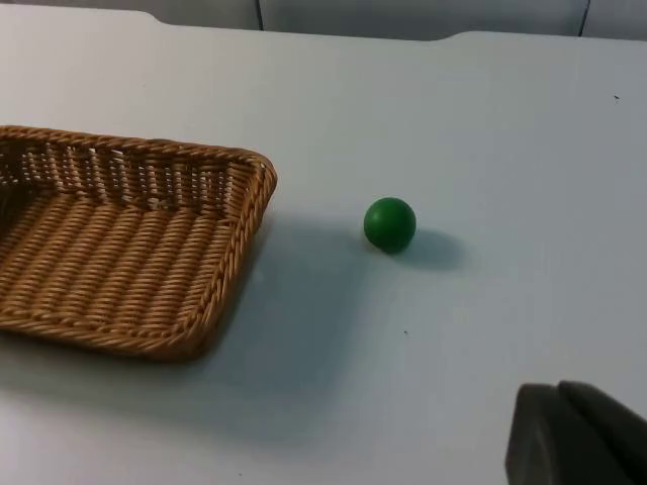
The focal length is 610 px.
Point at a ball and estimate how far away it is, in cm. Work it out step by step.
Location: (389, 223)
Edges: (365, 212), (413, 236)
Size in pixels = sqrt((413 - 365)^2 + (236 - 212)^2) = 54 px
Real size: about 4.4 cm
Depth = focal length * real size / size in pixels = 610 * 4.4 / 54 = 49.7 cm
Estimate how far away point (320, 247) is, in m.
0.529
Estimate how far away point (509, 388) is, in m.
0.429
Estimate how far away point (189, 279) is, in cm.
50.0
